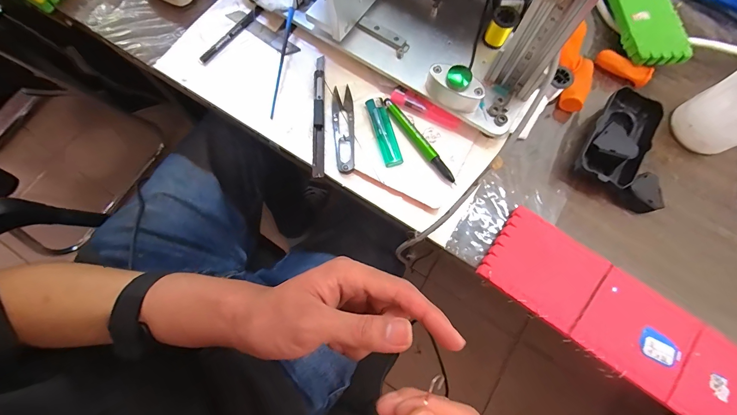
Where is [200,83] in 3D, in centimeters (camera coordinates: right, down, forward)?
(-19.6, -14.5, 37.9)

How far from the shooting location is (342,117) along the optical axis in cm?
35.1

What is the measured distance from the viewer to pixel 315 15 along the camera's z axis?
13.37 inches

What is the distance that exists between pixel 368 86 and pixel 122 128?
1.402 metres

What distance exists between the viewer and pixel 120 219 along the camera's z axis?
42.8 cm

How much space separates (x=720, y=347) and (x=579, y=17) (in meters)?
0.304

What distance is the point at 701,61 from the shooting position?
0.369 meters

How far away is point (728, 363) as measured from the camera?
280 mm

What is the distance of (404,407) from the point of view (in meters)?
0.163

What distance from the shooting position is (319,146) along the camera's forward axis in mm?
341

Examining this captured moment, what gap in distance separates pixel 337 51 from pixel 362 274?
270mm

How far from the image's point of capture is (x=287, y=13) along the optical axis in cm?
36.0

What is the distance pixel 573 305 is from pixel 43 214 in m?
0.623

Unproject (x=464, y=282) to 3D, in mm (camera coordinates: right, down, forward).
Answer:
(287, 223, 971)

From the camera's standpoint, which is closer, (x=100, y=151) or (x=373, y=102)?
(x=373, y=102)

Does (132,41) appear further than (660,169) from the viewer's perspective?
Yes

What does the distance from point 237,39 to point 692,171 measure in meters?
0.515

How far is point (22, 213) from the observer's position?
398 millimetres

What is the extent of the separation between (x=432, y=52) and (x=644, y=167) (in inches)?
9.95

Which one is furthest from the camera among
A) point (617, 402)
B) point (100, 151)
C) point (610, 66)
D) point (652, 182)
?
point (100, 151)

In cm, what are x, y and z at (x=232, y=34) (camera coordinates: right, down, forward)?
(-15.6, -19.8, 37.4)

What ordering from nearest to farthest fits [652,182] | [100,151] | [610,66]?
[652,182] < [610,66] < [100,151]
